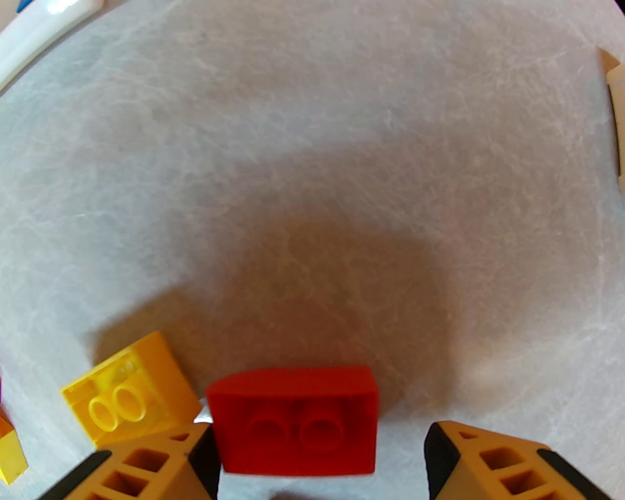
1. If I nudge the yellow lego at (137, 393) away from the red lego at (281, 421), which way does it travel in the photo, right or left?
left
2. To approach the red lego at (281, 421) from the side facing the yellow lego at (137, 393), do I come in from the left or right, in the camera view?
left
